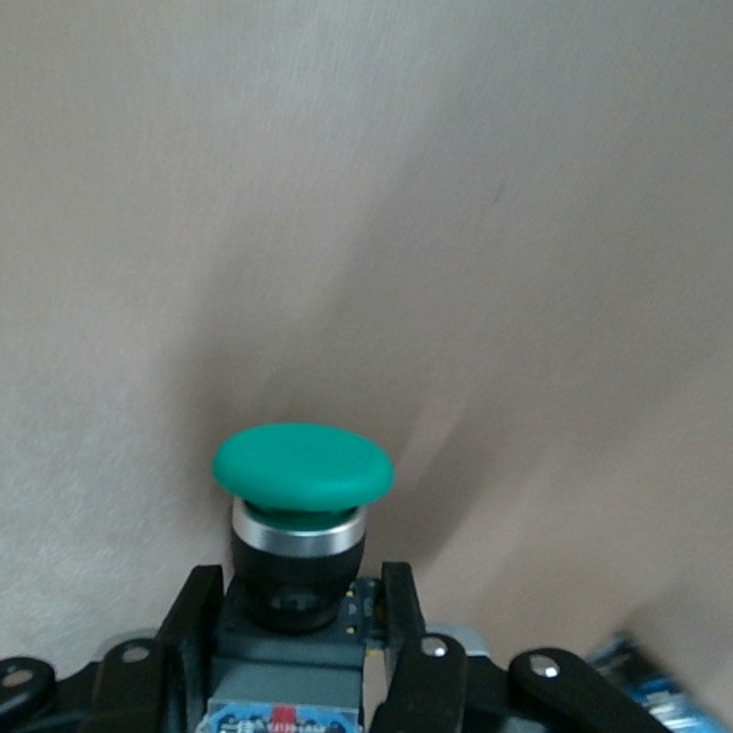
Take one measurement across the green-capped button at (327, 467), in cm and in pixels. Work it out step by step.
Physical size ≈ 3.9 cm
Endpoints: (213, 467), (391, 467)
Apparent size = 391 - 213 = 178 px
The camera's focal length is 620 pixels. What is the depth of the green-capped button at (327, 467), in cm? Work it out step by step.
Depth = focal length × physical size / apparent size = 620 × 3.9 / 178 = 13.6 cm
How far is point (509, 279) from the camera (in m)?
0.158
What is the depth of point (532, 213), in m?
0.155
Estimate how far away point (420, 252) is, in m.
0.155
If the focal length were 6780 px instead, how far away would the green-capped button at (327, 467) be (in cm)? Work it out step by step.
Depth = focal length × physical size / apparent size = 6780 × 3.9 / 178 = 148.6 cm
